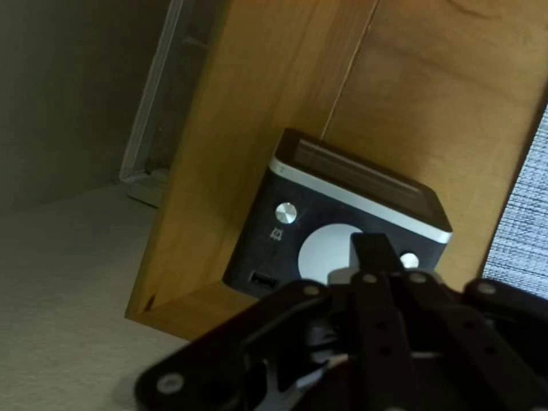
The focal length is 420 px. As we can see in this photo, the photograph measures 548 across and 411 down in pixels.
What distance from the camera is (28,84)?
495 mm

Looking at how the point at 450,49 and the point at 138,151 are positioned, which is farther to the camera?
the point at 138,151

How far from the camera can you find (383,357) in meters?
0.09

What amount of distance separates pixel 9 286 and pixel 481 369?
447 millimetres

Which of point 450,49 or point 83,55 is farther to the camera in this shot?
point 83,55

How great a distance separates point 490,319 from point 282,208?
0.11 meters

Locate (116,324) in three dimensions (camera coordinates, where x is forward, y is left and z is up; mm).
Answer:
(412, 152, -115)

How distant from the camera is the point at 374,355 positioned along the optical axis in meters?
0.09

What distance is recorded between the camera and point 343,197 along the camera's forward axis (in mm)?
198

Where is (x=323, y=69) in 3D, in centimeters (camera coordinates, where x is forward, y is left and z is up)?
(25.3, -3.0, 8.2)

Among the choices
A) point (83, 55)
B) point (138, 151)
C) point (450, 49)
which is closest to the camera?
point (450, 49)

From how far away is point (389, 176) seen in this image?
0.24m

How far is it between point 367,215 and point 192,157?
124mm

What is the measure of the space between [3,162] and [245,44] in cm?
39.1

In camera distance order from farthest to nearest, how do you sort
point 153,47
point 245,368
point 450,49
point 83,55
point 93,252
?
point 153,47 > point 83,55 > point 93,252 > point 450,49 > point 245,368

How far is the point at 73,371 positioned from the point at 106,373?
2.5cm

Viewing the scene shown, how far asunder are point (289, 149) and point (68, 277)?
34.7 centimetres

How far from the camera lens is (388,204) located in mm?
202

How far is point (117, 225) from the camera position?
24.65 inches

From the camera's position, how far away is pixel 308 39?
25.0cm

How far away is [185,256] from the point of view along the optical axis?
28.2 cm

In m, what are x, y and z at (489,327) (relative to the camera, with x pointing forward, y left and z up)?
(0.094, -0.050, -0.028)

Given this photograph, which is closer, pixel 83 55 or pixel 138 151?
pixel 83 55
